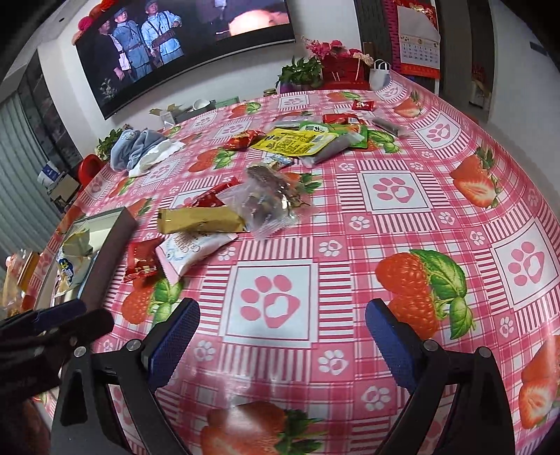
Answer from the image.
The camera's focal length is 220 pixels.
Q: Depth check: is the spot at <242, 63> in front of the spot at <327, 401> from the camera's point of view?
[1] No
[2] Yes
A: 1
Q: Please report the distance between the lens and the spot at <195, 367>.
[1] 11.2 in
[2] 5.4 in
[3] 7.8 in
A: 2
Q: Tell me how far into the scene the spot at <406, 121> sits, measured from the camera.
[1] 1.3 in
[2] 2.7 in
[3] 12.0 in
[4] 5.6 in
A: 3
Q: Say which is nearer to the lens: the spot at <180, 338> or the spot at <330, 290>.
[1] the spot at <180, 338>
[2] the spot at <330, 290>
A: 1
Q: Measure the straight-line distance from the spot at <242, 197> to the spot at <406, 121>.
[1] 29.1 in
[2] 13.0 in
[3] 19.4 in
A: 2
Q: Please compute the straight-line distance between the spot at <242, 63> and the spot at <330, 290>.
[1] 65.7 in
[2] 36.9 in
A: 1
